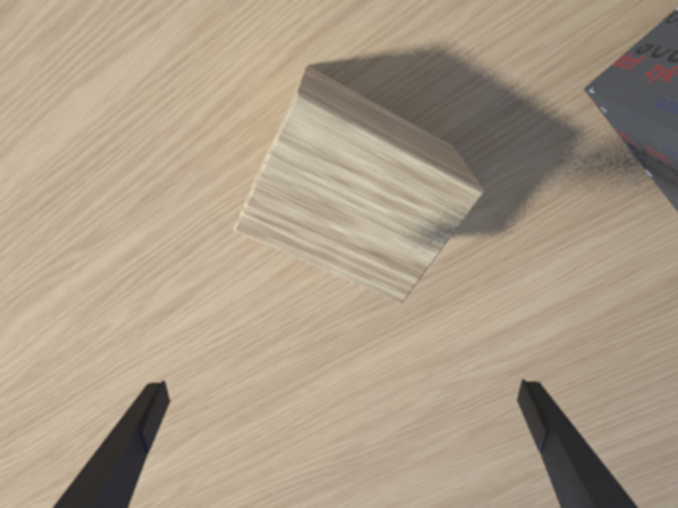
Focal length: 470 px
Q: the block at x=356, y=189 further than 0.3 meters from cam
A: no
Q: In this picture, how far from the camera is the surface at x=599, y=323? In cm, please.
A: roughly 26.1 centimeters
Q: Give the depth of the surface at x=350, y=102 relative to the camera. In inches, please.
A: roughly 6.8 inches
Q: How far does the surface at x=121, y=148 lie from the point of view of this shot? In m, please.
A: roughly 0.209 meters
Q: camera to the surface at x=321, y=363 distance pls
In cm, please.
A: roughly 27.5 centimeters
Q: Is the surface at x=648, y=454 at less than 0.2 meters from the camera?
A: no
